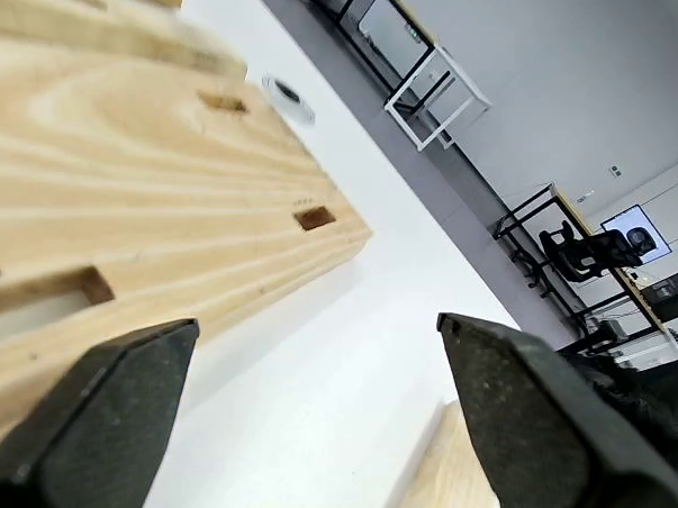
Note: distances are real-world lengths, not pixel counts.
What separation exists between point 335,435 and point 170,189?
130 mm

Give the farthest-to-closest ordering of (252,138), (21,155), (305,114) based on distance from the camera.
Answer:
(305,114)
(252,138)
(21,155)

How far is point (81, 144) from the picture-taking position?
0.403 ft

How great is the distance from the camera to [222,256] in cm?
13.5

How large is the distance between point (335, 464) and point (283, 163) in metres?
0.17

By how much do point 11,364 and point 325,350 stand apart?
0.13 m

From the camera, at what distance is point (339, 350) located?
0.19 m

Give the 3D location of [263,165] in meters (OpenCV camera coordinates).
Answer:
(-0.042, -0.049, 0.195)

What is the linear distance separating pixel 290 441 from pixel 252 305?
0.06 meters

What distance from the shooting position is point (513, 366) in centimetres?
6.5

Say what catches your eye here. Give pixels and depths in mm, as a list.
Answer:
- board (121, 215): 117 mm

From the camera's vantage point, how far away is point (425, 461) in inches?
6.89

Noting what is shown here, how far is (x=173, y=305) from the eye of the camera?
0.356 feet

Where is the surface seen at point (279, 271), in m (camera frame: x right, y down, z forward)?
(-0.027, 0.008, 0.152)

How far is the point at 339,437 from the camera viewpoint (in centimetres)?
15.4

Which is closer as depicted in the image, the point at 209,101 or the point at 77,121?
the point at 77,121

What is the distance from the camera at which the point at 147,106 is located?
160 millimetres

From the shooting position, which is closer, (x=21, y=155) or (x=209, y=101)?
(x=21, y=155)
